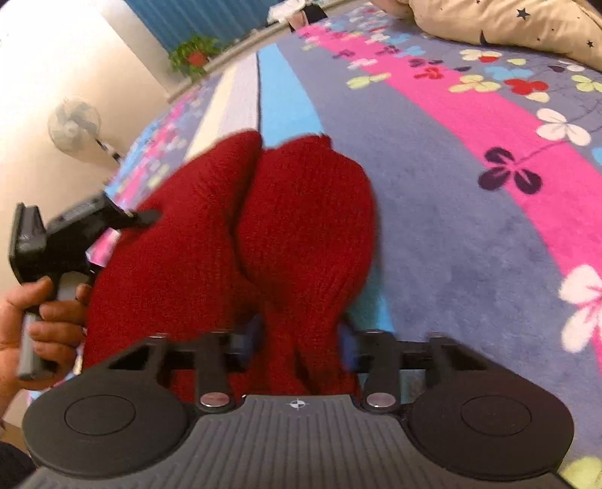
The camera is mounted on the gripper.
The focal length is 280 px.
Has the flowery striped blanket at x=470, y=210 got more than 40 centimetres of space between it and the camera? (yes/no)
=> no
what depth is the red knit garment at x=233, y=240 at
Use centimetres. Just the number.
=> 17.6
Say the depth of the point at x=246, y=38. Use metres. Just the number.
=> 1.639
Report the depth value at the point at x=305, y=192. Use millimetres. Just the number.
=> 180
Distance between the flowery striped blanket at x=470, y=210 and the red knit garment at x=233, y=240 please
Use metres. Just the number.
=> 0.170
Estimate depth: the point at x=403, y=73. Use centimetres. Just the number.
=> 36.7
